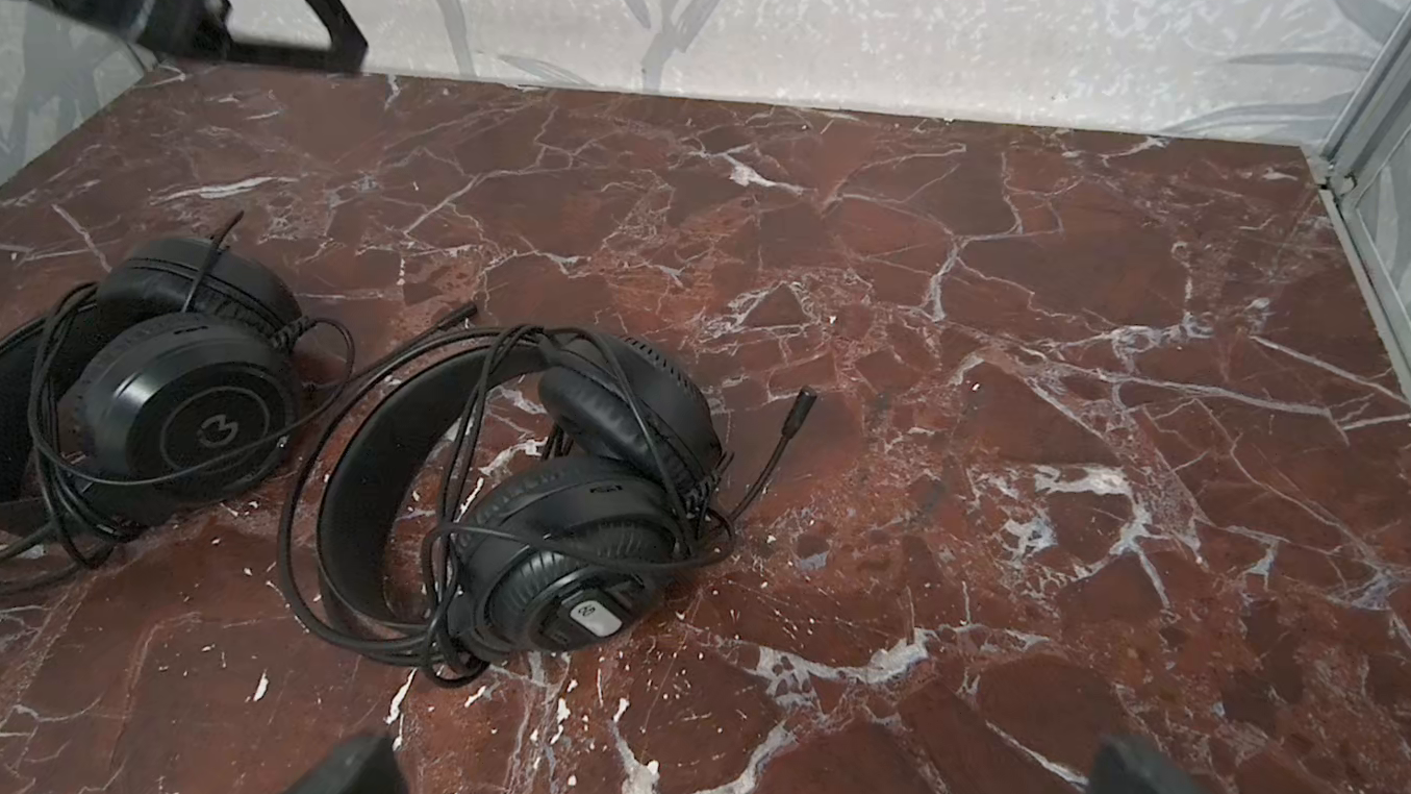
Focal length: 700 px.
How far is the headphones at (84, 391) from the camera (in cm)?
38.3
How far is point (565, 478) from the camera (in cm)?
30.4
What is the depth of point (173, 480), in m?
0.377
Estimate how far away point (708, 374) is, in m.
0.460
